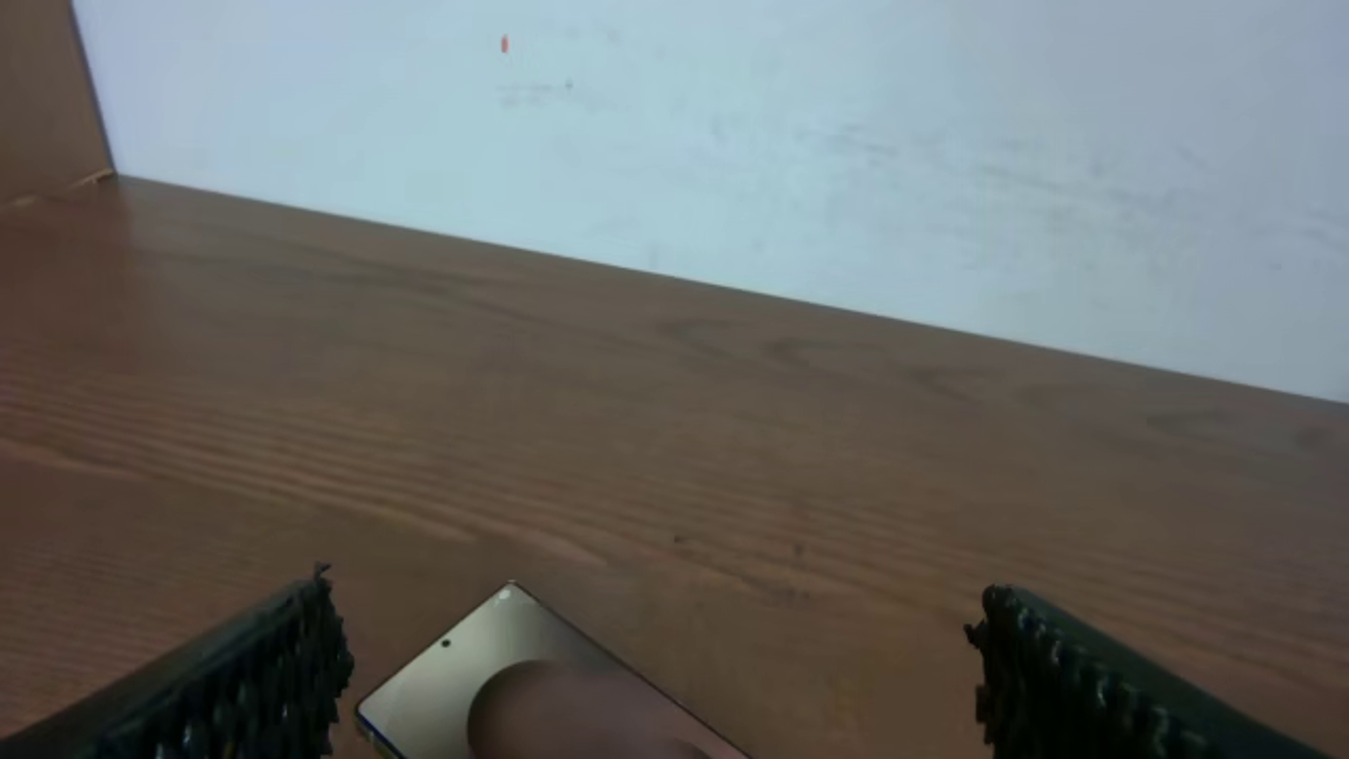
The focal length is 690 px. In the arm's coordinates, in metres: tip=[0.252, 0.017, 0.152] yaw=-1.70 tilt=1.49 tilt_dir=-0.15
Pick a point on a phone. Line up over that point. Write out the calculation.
Phone: at (513, 692)
Going straight down, the gripper lands: below the picture
Offset right in the picture ≈ -0.035 m
Offset up in the picture ≈ 0.091 m
Picture right, in the arm's axes = (cos(yaw), sin(yaw)) = (cos(-1.70), sin(-1.70)) = (-0.129, -0.992)
Picture up, in the arm's axes = (-sin(yaw), cos(yaw)) = (0.992, -0.129)
Move = offset right · picture right + offset up · picture up = -0.035 · (-0.129, -0.992) + 0.091 · (0.992, -0.129) = (0.095, 0.023) m
Target = tip + move = (0.252, 0.017) + (0.095, 0.023) = (0.347, 0.040) m
Length of the move = √(0.095² + 0.023²) = 0.098 m
Lined up before the move (within 0.02 m)? 0.098 ≥ 0.02, so no
